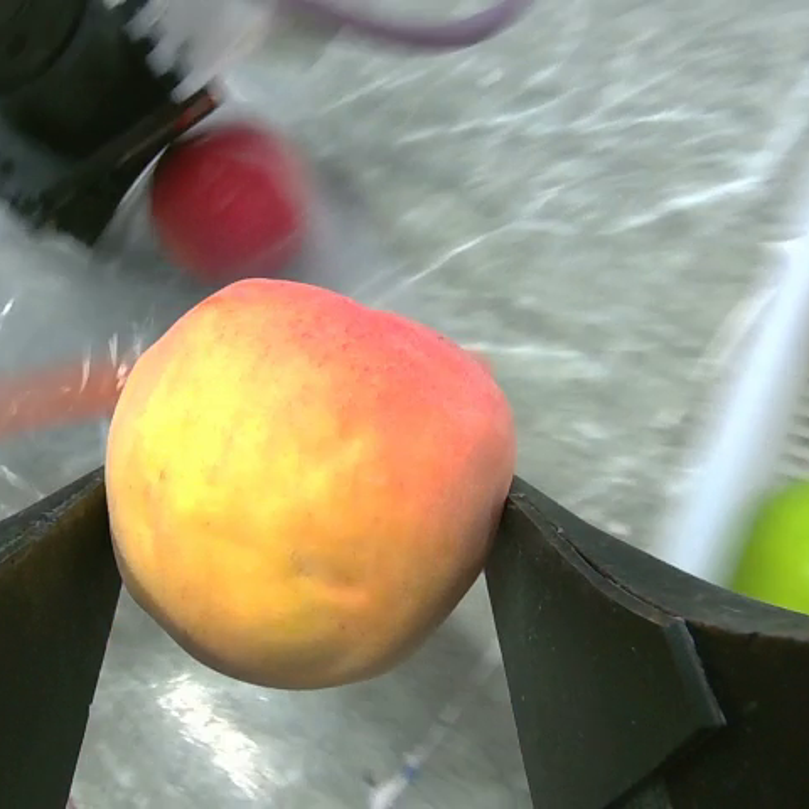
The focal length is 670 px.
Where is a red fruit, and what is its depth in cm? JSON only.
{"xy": [231, 189], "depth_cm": 27.9}
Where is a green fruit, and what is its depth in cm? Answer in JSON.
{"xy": [796, 565], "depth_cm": 19.6}
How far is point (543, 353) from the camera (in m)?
0.303
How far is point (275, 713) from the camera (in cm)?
25.8
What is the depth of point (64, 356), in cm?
33.7
